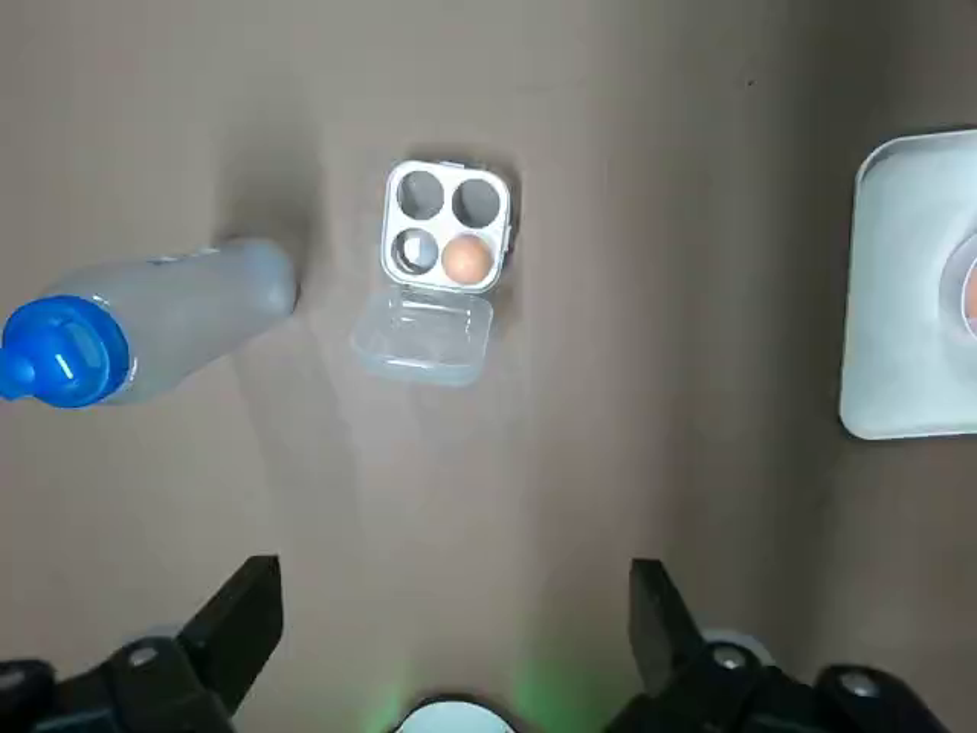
### if the hand moves 170 mm straight ahead, does it still fall short of the egg box at (443, 231)
yes

### Based on the hand-eye camera, up or down to aim at the egg box at (443, 231)?
up

### left shift needed to align gripper with the egg box at (443, 231)?
yes

